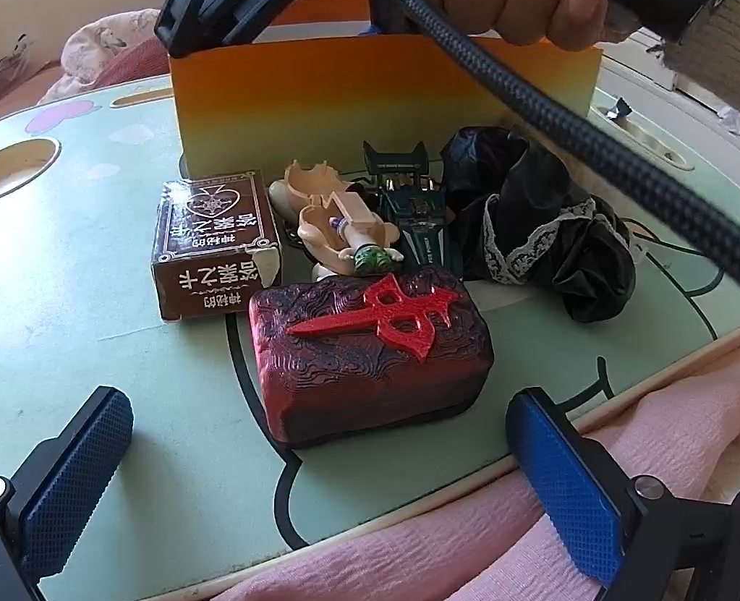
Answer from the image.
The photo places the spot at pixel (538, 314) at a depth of fifteen centimetres.
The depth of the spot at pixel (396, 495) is ten centimetres.
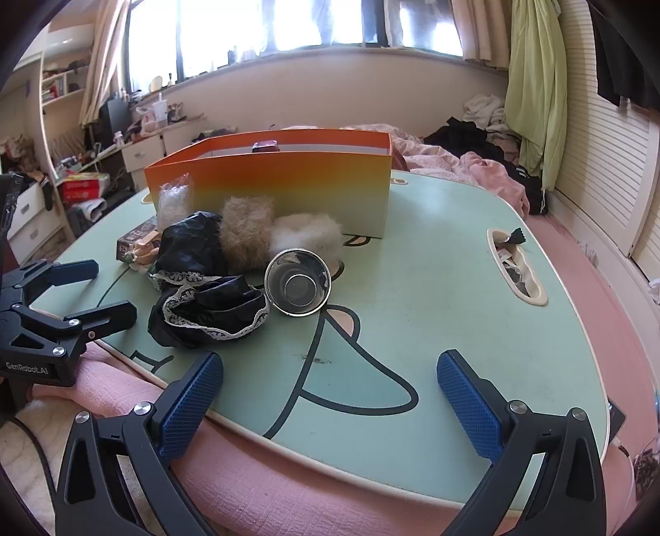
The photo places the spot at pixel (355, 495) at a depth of seven centimetres.
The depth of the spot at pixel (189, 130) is one hundred fifteen centimetres.
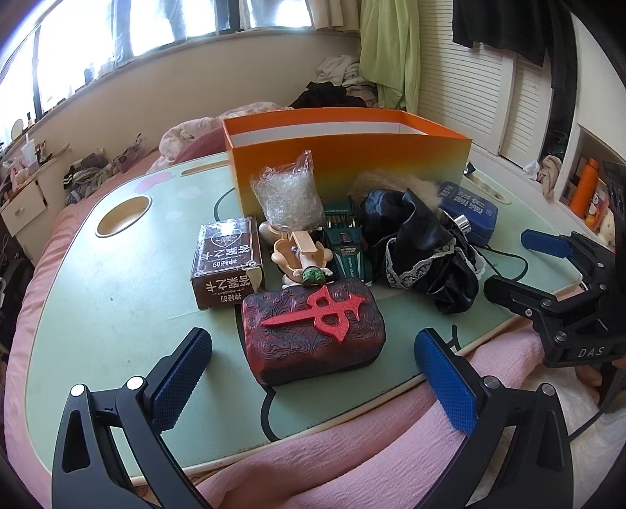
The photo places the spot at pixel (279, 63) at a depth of ninety-eight centimetres.
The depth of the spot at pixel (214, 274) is eleven centimetres.
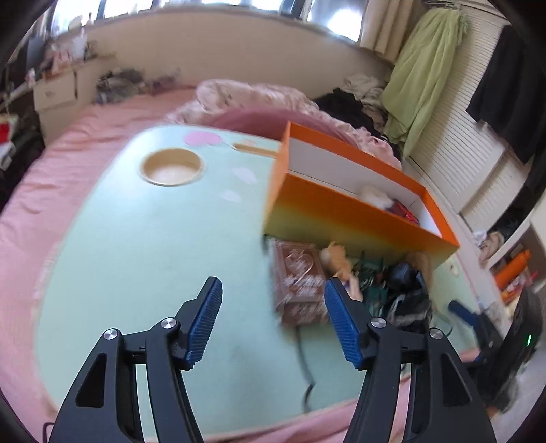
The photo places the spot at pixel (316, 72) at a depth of one hundred three centimetres.
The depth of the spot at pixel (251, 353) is thirteen centimetres.
